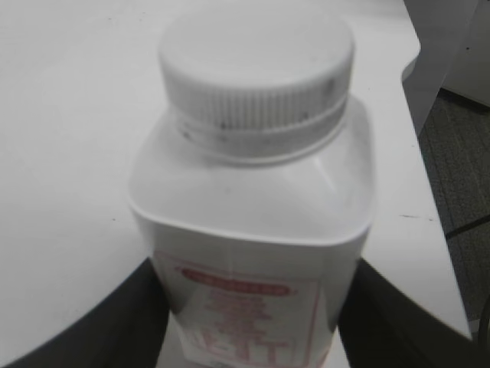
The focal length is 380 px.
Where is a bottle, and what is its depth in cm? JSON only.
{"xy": [253, 283], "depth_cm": 8.5}
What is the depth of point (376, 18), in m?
0.326
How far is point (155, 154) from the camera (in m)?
0.211
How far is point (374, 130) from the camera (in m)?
0.228
